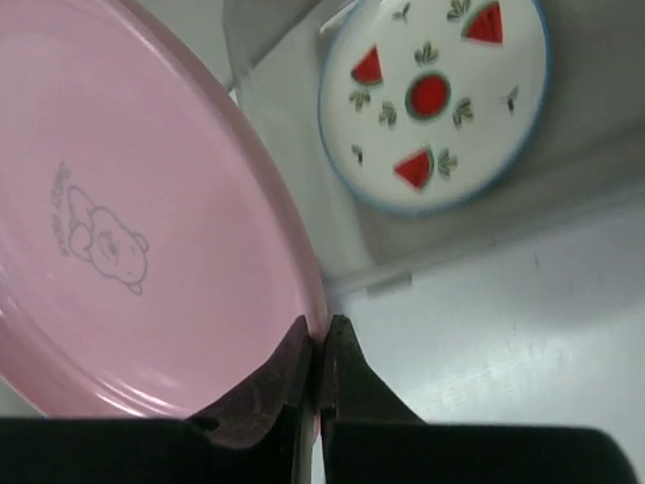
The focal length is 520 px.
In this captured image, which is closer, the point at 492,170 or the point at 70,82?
the point at 70,82

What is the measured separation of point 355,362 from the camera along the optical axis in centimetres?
10.3

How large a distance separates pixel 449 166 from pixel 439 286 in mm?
98

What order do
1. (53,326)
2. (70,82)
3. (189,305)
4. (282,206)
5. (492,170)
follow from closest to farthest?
(282,206) < (70,82) < (189,305) < (53,326) < (492,170)

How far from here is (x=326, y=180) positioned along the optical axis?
1.651 ft

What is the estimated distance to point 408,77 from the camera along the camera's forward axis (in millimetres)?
433

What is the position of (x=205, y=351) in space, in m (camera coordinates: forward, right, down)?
(0.187, -0.042, 0.040)

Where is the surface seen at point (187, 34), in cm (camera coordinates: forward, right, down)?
(50.9, -12.9, -19.9)

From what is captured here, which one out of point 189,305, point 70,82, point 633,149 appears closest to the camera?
point 70,82

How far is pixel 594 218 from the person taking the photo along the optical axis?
0.35m

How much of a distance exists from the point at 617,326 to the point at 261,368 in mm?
319

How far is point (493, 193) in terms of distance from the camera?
15.59 inches

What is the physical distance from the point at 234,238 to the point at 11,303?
13.6cm

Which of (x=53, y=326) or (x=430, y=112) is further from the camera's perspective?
(x=430, y=112)

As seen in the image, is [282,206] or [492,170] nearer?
[282,206]

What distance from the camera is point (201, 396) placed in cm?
19.8

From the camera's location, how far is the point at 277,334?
0.16 meters

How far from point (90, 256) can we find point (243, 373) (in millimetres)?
74

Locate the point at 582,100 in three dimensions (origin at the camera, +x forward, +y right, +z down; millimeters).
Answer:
(359, 183, -100)

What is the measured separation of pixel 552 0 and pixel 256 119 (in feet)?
1.02

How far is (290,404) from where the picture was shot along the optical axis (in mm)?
83

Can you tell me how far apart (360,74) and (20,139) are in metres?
0.33

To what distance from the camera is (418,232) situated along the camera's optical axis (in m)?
0.44
